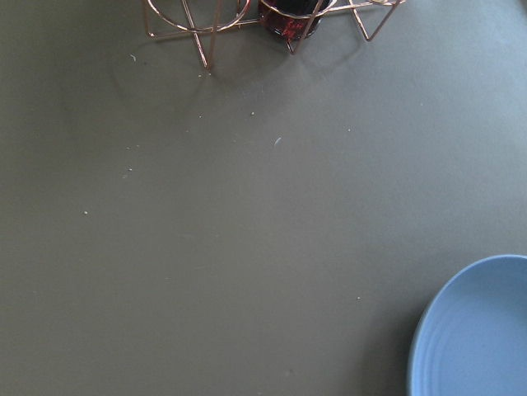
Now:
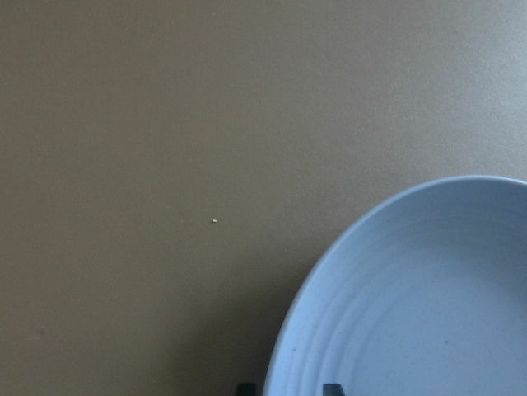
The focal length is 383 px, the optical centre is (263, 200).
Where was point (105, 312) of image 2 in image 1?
[322, 351]
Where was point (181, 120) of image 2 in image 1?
[332, 241]
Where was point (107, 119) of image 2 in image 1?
[296, 248]
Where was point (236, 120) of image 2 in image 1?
[359, 234]
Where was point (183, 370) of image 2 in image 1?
[363, 374]
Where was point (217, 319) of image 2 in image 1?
[373, 346]
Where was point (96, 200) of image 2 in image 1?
[303, 294]
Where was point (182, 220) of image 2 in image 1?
[345, 297]
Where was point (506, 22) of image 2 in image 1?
[493, 133]
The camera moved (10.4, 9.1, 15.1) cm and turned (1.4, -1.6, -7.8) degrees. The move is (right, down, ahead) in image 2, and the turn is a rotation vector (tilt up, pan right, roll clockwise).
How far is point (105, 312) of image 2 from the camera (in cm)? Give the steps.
In image 1: (322, 351)
Lens distortion: small
Without the rotation = (322, 351) rotated by (-1.4, 1.6, 7.8) degrees = (312, 370)
Disparity in x = 312 − 105 = 207 px
Pixels from centre = 312 − 263 = 49 px
Depth = (focal length × move right − pixels from centre × move ahead) / disparity = (383 × 10.4 − 49 × 15.1) / 207 = (3983.2 − 739.9) / 207 = 3243.3 / 207 = 15.7 cm
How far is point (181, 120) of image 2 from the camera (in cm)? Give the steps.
In image 1: (332, 241)
Lens distortion: small
Without the rotation = (332, 241) rotated by (-1.4, 1.6, 7.8) degrees = (336, 261)
Disparity in x = 336 − 181 = 155 px
Pixels from centre = 336 − 263 = 73 px
Depth = (focal length × move right − pixels from centre × move ahead) / disparity = (383 × 10.4 − 73 × 15.1) / 155 = (3983.2 − 1102.3) / 155 = 2880.9 / 155 = 18.6 cm
